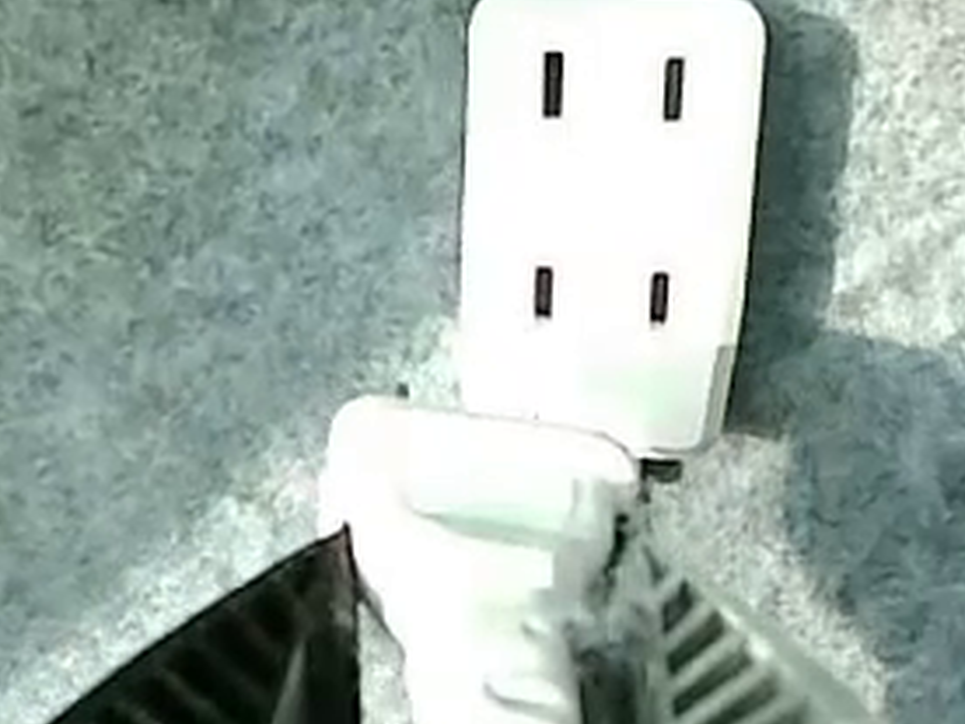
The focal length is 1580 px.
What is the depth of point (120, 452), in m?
0.195
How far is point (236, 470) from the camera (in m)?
0.194
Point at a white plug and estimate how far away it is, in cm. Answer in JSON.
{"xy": [613, 92], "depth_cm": 15.9}
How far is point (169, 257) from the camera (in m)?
0.188
